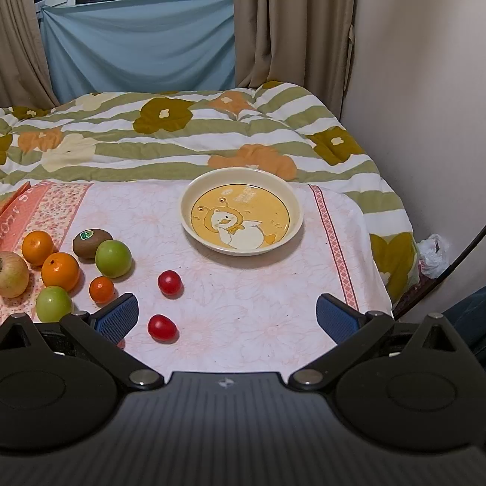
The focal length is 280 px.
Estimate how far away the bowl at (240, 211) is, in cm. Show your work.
Physical size ≈ 19.5 cm
Edge pixels: (180, 211), (302, 211)
Apparent size = 302 - 180 = 122 px
Depth = focal length · physical size / apparent size = 280 · 19.5 / 122 = 44.8 cm
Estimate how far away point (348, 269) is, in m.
0.397
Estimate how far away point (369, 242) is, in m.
0.380
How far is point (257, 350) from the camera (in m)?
0.316
